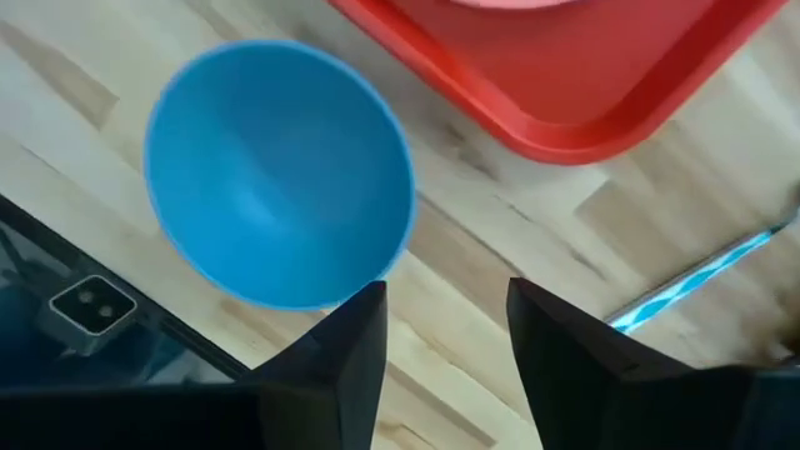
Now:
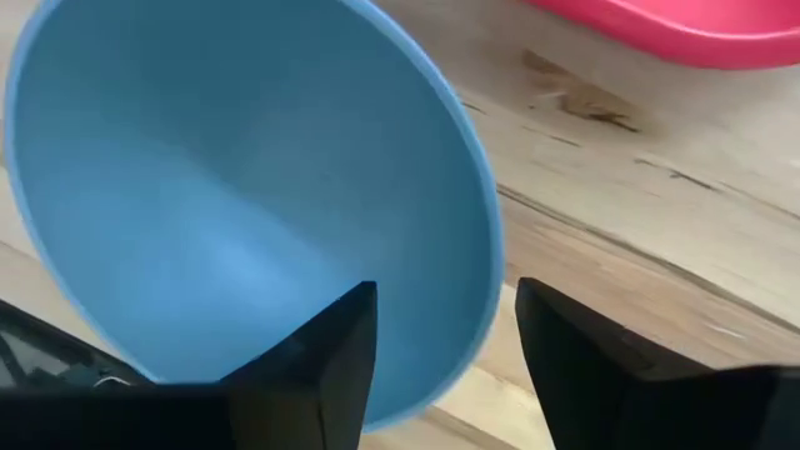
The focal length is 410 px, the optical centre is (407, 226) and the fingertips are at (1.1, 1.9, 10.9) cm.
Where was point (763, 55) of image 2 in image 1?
[557, 159]
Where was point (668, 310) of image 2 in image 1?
[498, 285]
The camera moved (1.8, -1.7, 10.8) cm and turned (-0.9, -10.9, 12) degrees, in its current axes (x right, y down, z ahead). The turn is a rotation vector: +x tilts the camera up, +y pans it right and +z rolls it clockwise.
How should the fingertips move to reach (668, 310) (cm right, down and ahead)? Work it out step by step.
Same point in image 1: (498, 285)
Lens distortion: small
Corrected for the turn = (498, 285) rotated by (0.9, 10.9, -12) degrees = (594, 252)
Disparity in x = 594 - 668 = -74 px
Pixels from centre = 594 - 407 = 187 px
Depth = (focal length * move right - pixels from centre * move ahead) / disparity = (410 * 1.8 - 187 * 10.8) / (-74) = (738 - 2019.6) / (-74) = -1281.6 / (-74) = 17.3 cm
Right of the camera = (x - centre x) * depth / focal length = (668 - 407) * 17.3 / 410 = 11.0 cm
Down from the camera = (y - centre y) * depth / focal length = (310 - 226) * 17.3 / 410 = 3.5 cm
Offset = (right, down, depth) - fingertips = (11.0, 3.5, 17.3) - (1.1, 1.9, 10.9) = (9.9, 1.6, 6.4) cm
Would the fingertips close on that exact spot? no
